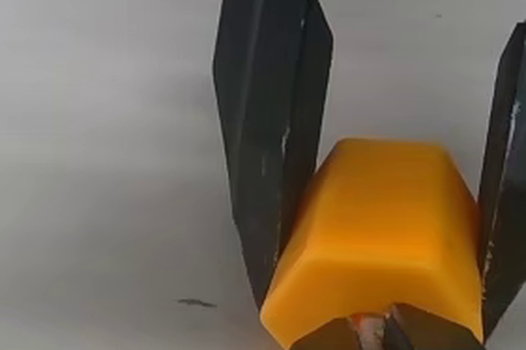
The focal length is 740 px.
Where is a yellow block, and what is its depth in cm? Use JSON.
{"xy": [384, 236], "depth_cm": 10.2}
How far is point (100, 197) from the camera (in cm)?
14.9
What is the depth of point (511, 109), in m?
0.105
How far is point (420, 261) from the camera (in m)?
0.098
